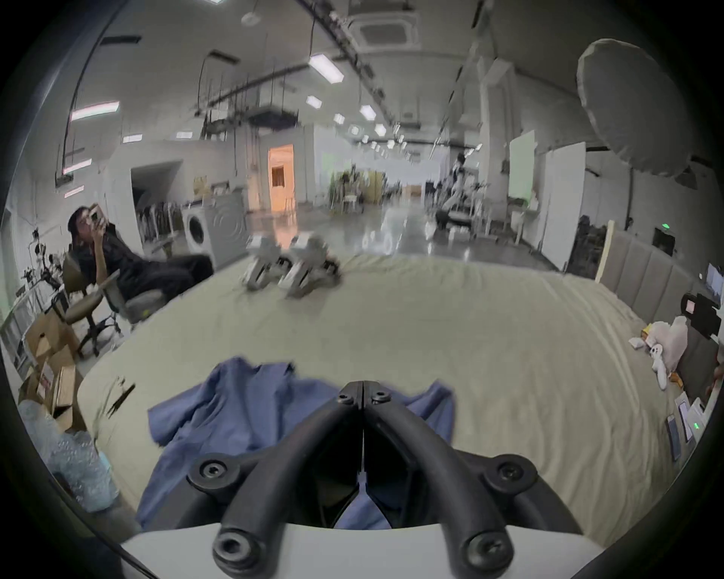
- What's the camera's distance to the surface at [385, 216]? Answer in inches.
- 194.9 in
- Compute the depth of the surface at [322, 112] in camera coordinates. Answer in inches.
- 211.2 in
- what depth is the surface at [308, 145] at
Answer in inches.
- 222.0 in
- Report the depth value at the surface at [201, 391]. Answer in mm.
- 273 mm
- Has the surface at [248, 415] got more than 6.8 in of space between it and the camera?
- Yep
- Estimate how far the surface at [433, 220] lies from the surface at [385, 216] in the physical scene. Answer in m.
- 1.154 m
